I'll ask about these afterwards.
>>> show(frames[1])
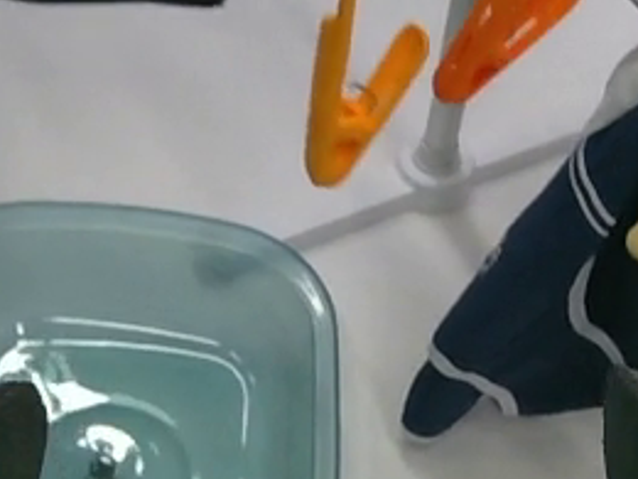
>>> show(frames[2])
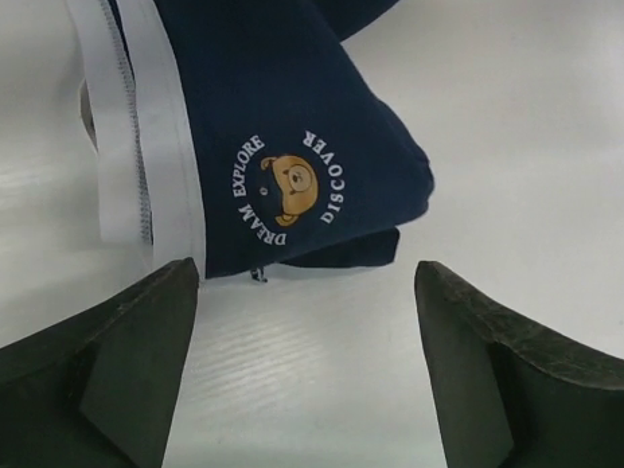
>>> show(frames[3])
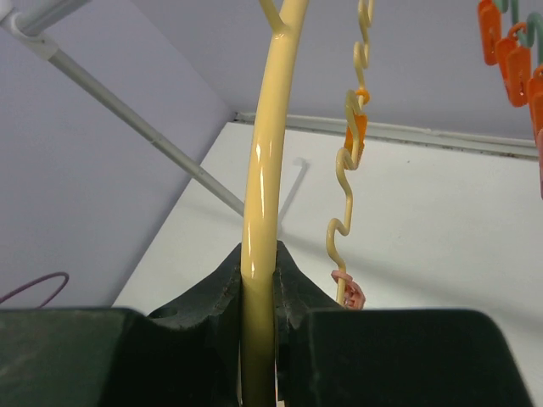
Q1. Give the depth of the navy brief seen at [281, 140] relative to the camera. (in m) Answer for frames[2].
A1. 0.176 m

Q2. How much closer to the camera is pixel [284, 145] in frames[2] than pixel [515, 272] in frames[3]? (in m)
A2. 0.309 m

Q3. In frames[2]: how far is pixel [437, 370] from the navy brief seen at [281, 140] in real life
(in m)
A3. 0.090 m

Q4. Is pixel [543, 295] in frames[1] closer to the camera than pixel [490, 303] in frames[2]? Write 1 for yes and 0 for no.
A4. 0

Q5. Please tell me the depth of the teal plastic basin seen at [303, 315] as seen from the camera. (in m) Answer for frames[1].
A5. 0.563 m

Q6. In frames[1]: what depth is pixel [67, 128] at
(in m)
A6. 0.746 m

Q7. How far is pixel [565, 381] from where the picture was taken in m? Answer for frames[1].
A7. 0.514 m

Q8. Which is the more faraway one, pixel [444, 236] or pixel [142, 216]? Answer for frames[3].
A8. Pixel [142, 216]

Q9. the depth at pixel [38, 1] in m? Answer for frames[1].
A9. 0.367 m

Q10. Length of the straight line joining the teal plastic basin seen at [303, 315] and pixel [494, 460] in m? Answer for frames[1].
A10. 0.146 m

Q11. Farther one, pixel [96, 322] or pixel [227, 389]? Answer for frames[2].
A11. Pixel [227, 389]

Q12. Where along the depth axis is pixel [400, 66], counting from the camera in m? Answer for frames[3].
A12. 0.578 m

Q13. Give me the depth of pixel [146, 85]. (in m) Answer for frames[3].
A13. 0.871 m

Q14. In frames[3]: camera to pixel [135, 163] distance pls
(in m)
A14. 0.902 m

